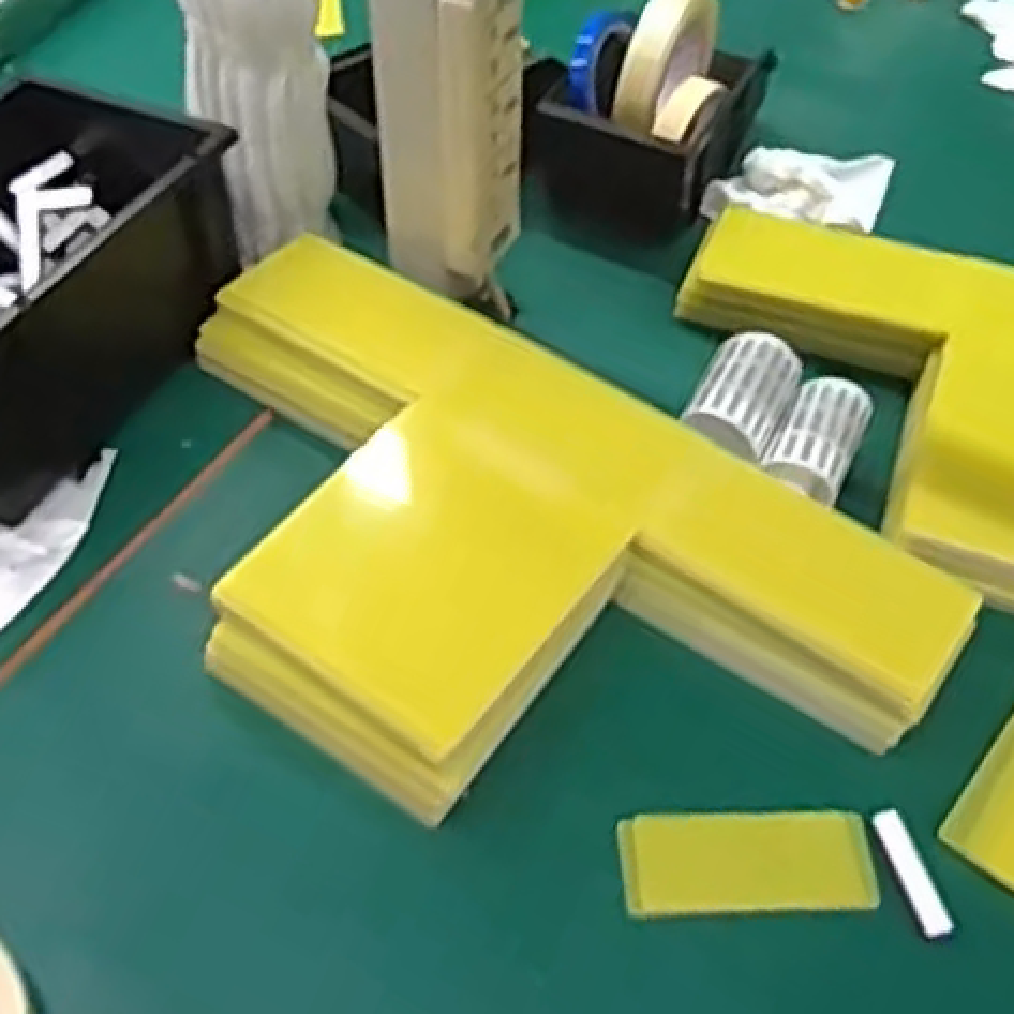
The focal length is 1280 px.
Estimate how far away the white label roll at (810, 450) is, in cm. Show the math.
Opposite edges: (850, 380), (796, 489)
Actual size: about 6.4 cm
Apparent size = sqrt((850 - 796)^2 + (489 - 380)^2) = 122 px
Distance = focal length * actual size / apparent size = 1280 * 6.4 / 122 = 67.1 cm
